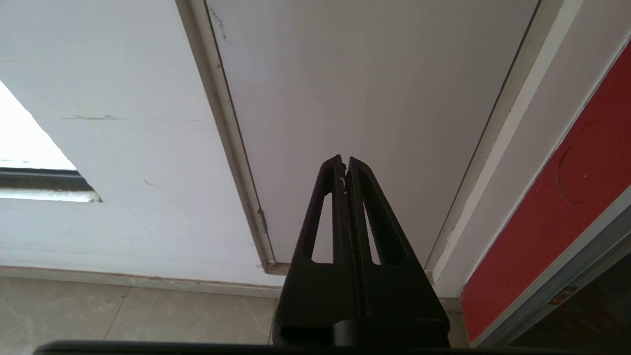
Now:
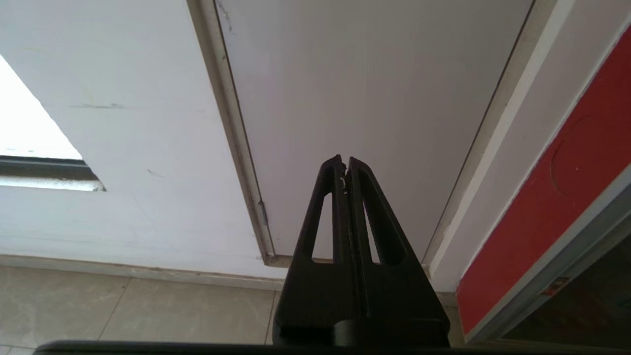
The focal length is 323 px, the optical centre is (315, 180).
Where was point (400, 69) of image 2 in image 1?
[400, 75]
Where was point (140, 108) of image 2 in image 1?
[134, 119]
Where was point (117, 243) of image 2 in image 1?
[115, 253]
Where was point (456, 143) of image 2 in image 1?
[458, 149]
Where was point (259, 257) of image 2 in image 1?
[259, 265]
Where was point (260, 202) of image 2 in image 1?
[259, 210]
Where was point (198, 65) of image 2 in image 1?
[192, 74]
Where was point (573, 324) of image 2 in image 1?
[581, 332]
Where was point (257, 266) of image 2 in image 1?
[257, 275]
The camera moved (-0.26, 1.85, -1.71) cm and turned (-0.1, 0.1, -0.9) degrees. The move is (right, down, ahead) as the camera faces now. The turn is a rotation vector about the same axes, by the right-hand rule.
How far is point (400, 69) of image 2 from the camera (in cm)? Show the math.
In image 1: (400, 75)
Lens distortion: small
With the camera's turn undone = (400, 75) rotated by (0.1, -0.1, 0.9) degrees = (401, 76)
Shift in y = 76 - 69 = 7 px, too small to triangulate
Depth ~ 56.6 cm
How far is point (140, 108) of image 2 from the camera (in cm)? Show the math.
In image 1: (134, 119)
Lens distortion: small
With the camera's turn undone = (134, 119) rotated by (0.1, -0.1, 0.9) degrees = (134, 116)
Shift in y = 116 - 108 = 8 px, too small to triangulate
Depth ~ 65.5 cm
